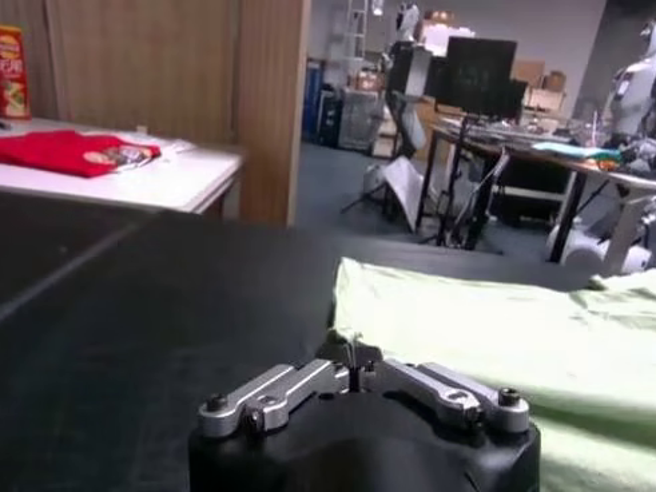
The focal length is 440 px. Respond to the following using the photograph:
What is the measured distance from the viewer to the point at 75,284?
387 millimetres

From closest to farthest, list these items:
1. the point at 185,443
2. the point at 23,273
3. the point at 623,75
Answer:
the point at 185,443 → the point at 23,273 → the point at 623,75

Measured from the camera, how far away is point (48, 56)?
1183mm

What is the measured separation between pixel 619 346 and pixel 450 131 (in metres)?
2.61

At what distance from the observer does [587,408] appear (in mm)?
275

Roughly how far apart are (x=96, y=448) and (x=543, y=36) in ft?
25.31

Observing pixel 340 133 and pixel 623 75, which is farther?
pixel 340 133

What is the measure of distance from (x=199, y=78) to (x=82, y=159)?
65.7 centimetres

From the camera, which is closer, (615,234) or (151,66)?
(151,66)

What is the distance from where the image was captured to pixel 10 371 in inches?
10.99

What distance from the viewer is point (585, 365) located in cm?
32.8

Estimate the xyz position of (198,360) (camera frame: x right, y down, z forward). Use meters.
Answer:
(-0.092, 0.081, 0.313)

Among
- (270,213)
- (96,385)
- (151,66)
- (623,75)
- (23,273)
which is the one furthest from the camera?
(623,75)

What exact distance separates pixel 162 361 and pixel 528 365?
26.4cm

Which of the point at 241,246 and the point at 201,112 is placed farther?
the point at 201,112

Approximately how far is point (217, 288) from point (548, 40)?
7.56m

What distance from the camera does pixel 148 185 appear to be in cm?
70.9

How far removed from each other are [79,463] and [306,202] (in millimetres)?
3413

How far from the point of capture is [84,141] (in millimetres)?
817

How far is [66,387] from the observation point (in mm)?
273

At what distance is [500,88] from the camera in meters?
2.02

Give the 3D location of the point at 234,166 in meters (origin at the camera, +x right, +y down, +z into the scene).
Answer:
(-0.206, -0.174, 0.969)

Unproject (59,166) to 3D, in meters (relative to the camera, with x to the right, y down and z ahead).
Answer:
(-0.424, -0.125, 0.692)
